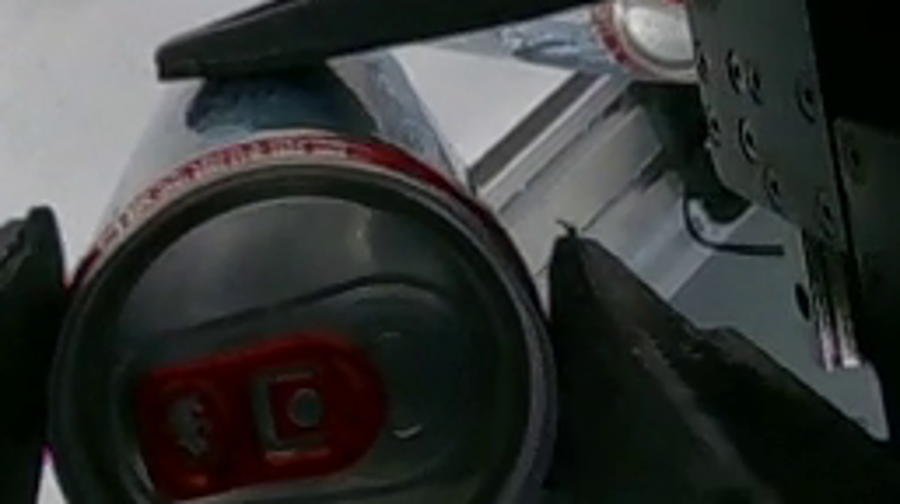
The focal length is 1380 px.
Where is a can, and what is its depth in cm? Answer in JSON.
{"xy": [306, 383], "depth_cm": 13.2}
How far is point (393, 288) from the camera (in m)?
0.133
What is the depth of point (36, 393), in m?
0.131
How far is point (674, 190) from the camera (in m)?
0.505
